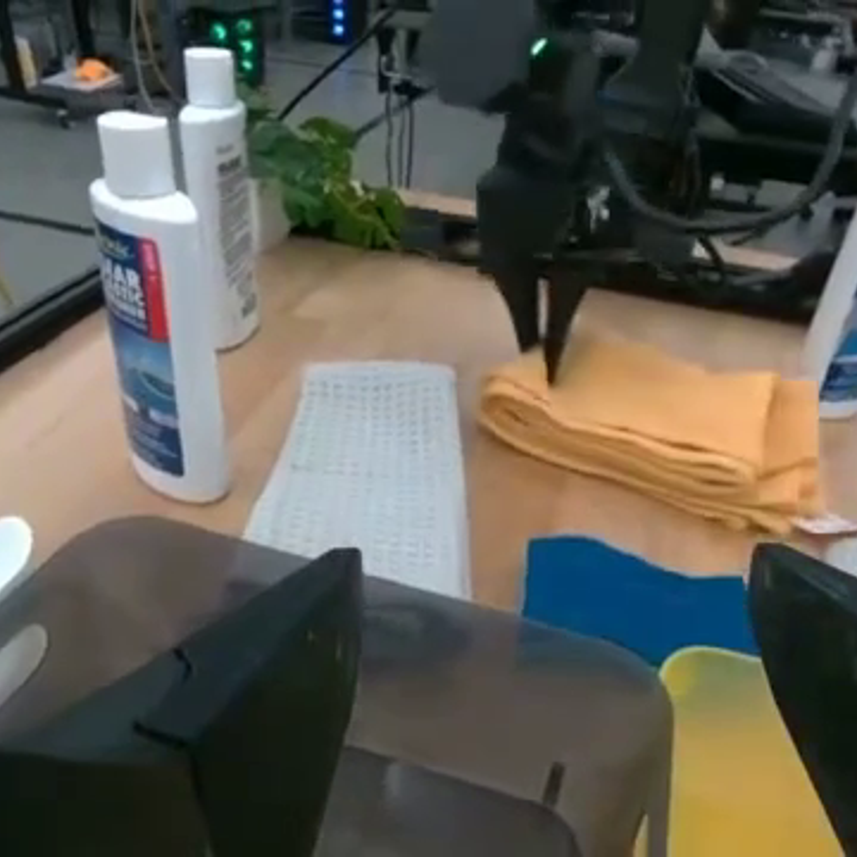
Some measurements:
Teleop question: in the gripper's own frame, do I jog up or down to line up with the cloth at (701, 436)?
Down.
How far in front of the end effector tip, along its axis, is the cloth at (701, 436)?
About 310 mm.
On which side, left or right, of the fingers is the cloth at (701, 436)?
Right.
